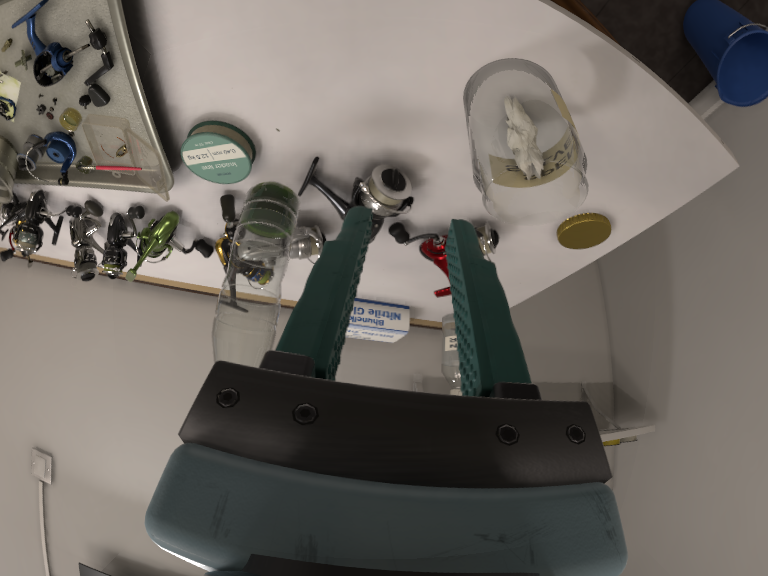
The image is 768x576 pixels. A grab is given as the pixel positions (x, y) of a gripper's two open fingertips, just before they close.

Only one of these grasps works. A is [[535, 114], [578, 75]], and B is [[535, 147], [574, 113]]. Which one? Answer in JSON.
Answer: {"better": "A", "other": "misses"}

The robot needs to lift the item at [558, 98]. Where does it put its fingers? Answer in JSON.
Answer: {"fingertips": [[546, 104], [569, 87]]}

